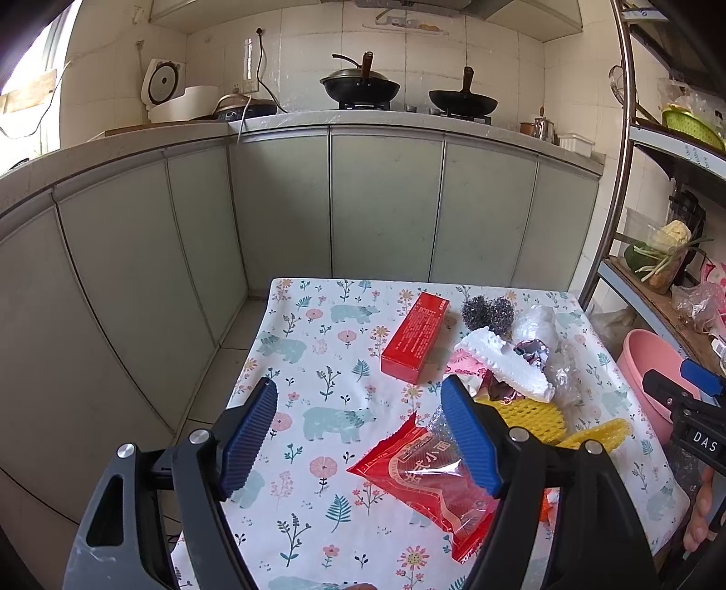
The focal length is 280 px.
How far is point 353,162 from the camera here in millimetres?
871

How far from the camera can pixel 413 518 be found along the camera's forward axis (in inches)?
6.55

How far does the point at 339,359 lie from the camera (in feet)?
1.013

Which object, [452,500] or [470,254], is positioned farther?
[470,254]

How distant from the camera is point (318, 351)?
31.8 centimetres

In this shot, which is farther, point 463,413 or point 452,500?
point 452,500

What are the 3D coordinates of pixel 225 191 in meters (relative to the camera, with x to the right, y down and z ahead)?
(-0.490, -0.429, 0.868)

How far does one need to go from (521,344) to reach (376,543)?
23.3cm

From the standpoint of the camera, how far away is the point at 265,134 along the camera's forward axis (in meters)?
0.795

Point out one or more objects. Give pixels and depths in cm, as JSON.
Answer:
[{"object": "red plastic wrapper", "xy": [431, 472], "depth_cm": 15.6}]

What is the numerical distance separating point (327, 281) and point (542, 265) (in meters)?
1.120

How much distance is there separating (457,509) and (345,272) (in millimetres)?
1040

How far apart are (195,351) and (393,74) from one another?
153.7 centimetres

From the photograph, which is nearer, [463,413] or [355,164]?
[463,413]

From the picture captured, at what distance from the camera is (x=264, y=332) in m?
0.329

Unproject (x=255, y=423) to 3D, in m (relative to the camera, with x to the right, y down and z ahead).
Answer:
(-0.036, 0.039, 0.085)

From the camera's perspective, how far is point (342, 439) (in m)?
0.228

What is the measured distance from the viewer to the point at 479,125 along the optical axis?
2.478 feet
